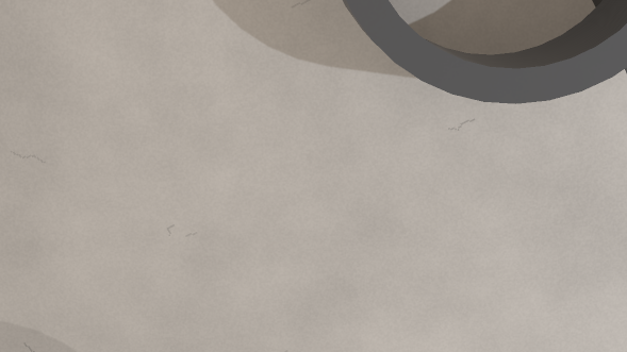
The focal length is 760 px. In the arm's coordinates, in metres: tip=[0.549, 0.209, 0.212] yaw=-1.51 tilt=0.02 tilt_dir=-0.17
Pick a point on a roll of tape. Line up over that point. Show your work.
Roll of tape: pixel (590, 45)
Spot straight below the gripper: (283, 129)
Offset right in the image ~ 0.077 m
Offset up in the image ~ 0.027 m
Image right, in the arm's axes = (cos(yaw), sin(yaw)) = (cos(-1.51), sin(-1.51)) = (0.061, -0.998)
Image up, in the arm's axes = (-sin(yaw), cos(yaw)) = (0.998, 0.061)
Move = offset right * image right + offset up * image up = 0.077 * (0.061, -0.998) + 0.027 * (0.998, 0.061) = (0.032, -0.075) m
Target = tip + move = (0.549, 0.209) + (0.032, -0.075) = (0.581, 0.134) m
Distance to move = sqrt(0.032**2 + (-0.075)**2) = 0.082 m
Lined up before the move (within 0.02 m)? 0.082 >= 0.02, so no
